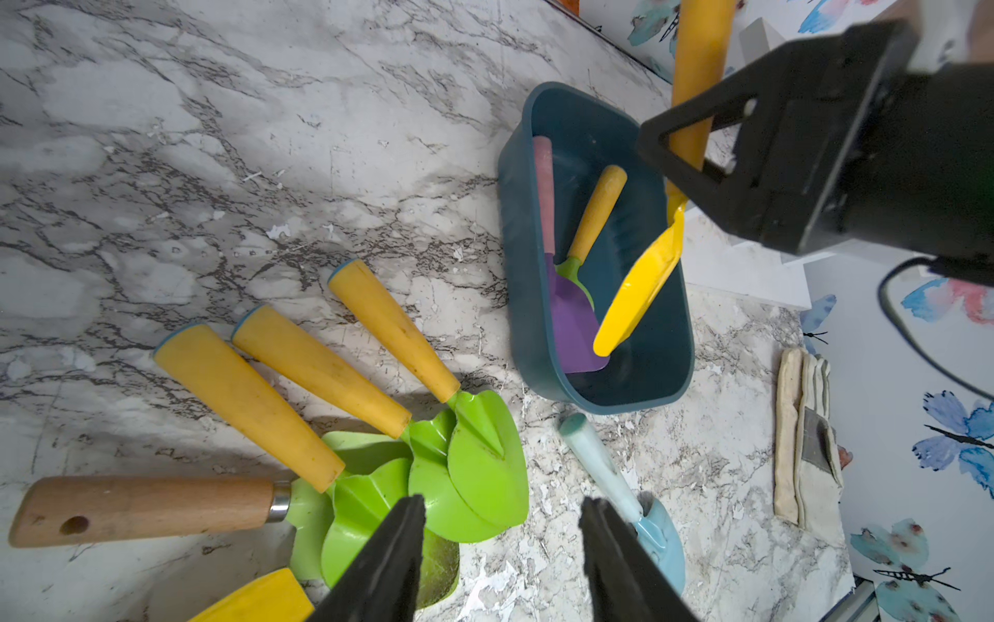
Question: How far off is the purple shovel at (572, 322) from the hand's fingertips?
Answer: about 8.3 in

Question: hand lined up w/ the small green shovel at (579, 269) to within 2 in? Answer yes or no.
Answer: no

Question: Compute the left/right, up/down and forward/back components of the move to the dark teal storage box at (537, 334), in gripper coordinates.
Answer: right 1.0 in; down 1.1 in; forward 5.7 in

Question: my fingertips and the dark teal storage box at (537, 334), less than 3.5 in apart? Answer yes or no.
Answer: no

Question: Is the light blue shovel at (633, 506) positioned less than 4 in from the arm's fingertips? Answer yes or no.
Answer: no

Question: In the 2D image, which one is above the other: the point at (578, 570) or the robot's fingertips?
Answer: the robot's fingertips

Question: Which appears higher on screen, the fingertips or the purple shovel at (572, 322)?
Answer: the purple shovel at (572, 322)

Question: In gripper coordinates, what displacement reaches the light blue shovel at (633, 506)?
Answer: right 4.5 in; down 7.2 in; forward 5.4 in

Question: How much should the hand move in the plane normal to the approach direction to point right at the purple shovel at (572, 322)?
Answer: right 2.4 in; down 1.9 in

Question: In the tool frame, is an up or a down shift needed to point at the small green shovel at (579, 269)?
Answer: down

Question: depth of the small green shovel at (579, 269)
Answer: about 13.4 in

